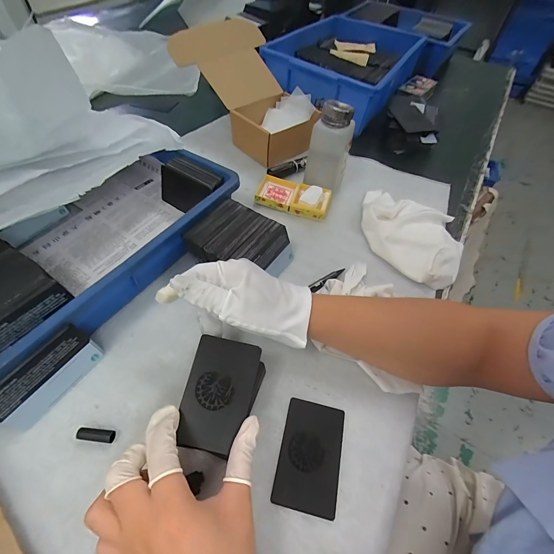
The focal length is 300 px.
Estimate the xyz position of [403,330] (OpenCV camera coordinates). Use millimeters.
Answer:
(120, 51, 284)

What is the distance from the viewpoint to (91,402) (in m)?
0.28

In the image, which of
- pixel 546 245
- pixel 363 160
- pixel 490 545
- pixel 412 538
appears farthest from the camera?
pixel 546 245

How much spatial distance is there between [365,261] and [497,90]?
2.402ft

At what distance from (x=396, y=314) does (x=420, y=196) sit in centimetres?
27.2

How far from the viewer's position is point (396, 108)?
0.54 metres

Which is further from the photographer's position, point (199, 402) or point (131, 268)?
point (131, 268)

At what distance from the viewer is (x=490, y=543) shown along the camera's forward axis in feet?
0.71

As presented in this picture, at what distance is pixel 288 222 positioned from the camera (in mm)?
437

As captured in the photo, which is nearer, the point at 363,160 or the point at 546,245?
the point at 363,160

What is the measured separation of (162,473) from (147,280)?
0.21m

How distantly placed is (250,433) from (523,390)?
9.58 inches

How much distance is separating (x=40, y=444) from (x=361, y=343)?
11.74 inches

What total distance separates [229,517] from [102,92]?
2.456 feet

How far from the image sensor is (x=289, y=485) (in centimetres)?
25.3

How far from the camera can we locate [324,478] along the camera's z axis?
256mm

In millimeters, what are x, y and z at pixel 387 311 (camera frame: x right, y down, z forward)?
(108, 34, 291)

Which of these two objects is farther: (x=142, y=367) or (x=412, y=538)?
(x=412, y=538)

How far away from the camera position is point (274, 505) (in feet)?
0.80

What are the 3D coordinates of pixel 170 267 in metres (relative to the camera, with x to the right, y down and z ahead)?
(-0.131, -0.011, 0.366)

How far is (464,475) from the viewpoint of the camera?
0.41m

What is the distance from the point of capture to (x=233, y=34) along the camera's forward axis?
19.66 inches

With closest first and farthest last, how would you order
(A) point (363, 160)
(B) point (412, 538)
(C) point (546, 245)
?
(B) point (412, 538) < (A) point (363, 160) < (C) point (546, 245)
